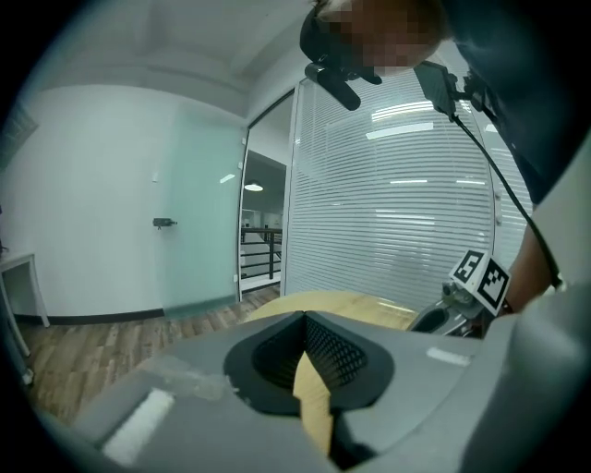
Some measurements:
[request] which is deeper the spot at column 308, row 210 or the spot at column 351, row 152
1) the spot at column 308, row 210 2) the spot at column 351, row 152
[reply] 1
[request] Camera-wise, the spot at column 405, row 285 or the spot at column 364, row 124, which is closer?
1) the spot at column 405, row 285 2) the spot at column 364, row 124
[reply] 1
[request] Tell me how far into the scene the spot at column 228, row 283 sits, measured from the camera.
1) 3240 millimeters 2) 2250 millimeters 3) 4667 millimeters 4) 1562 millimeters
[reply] 4
